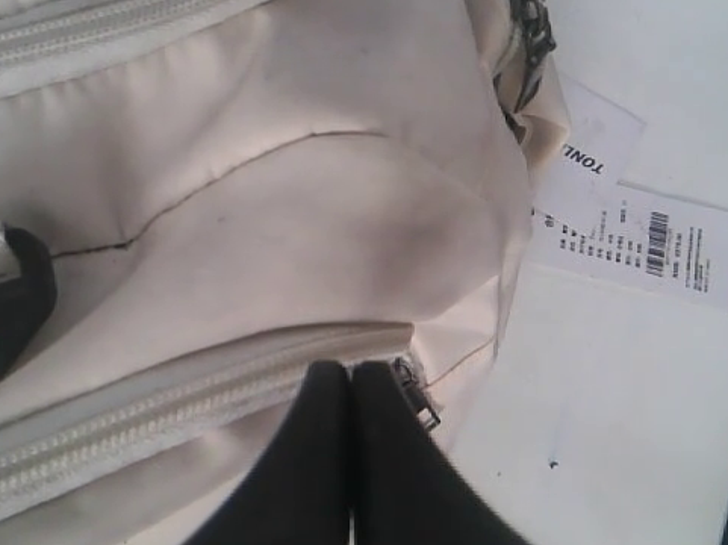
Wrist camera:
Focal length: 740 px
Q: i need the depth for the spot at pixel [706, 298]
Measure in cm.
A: ~34.8 centimetres.
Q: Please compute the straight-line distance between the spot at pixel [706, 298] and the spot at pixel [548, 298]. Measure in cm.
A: ~7.2 centimetres.
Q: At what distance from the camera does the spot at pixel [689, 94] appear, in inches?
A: ~14.5 inches.
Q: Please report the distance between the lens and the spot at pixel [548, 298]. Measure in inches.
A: ~13.4 inches.
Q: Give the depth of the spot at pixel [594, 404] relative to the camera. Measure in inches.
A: ~13.1 inches.
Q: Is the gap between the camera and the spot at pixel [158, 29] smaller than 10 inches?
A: Yes.
